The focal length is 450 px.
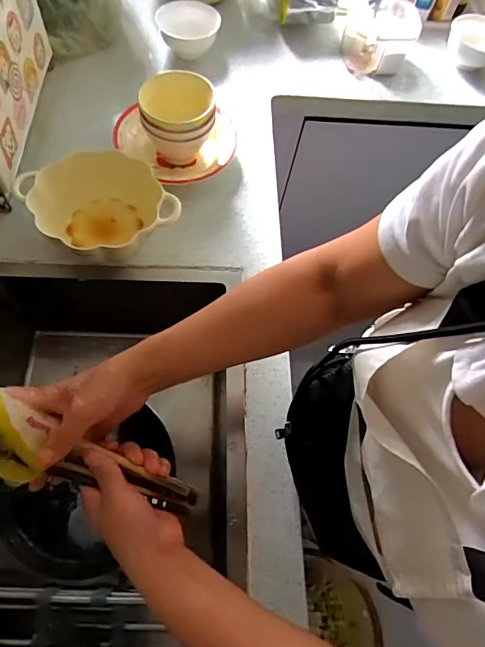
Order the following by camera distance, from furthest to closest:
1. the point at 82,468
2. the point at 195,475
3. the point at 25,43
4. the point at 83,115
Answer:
the point at 195,475, the point at 83,115, the point at 25,43, the point at 82,468

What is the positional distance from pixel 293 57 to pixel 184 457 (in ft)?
3.201

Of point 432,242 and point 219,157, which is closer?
point 432,242

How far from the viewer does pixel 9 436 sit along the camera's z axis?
0.389 m

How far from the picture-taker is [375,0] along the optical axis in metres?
0.850

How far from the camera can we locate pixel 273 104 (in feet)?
2.897

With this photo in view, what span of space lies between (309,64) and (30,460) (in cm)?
92.2

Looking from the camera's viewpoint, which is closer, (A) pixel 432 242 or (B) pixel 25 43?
(A) pixel 432 242

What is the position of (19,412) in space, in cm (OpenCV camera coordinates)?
(-19.9, 7.8, 39.3)

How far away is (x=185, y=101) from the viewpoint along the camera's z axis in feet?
2.342

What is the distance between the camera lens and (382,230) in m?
0.328

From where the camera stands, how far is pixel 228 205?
74.9 cm

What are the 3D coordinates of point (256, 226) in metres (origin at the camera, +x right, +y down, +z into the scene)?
(0.023, -0.163, 0.737)

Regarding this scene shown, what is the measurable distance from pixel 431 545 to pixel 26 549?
51.0cm

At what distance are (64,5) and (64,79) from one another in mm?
126

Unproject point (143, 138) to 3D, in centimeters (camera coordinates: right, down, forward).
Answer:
(-16.8, -31.5, 73.6)

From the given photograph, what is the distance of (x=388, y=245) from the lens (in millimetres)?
321

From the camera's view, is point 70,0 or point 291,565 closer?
point 291,565

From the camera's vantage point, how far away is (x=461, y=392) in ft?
0.808

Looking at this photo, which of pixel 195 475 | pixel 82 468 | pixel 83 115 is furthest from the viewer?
pixel 195 475

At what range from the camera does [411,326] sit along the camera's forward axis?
1.048 feet

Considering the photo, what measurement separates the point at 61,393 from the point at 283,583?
332mm

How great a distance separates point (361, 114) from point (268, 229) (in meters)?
0.410
